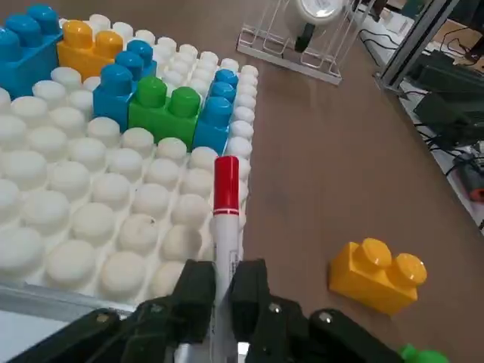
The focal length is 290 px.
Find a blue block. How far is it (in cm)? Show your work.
Pixel: (212, 125)
Edges: (208, 146), (221, 97)
Size in pixels = √((221 − 208)² + (146 − 97)²) = 51 px
Real size ≈ 4.8 cm
Distance = focal length × real size / size in pixels = 290 × 4.8 / 51 = 27.3 cm
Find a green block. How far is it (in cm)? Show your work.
Pixel: (169, 117)
Edges: (130, 103), (196, 119)
Size in pixels = √((196 − 130)² + (119 − 103)²) = 68 px
Real size ≈ 6.0 cm
Distance = focal length × real size / size in pixels = 290 × 6.0 / 68 = 25.6 cm
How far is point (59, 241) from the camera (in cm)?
18.6
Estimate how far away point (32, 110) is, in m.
0.248
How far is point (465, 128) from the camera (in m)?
0.548
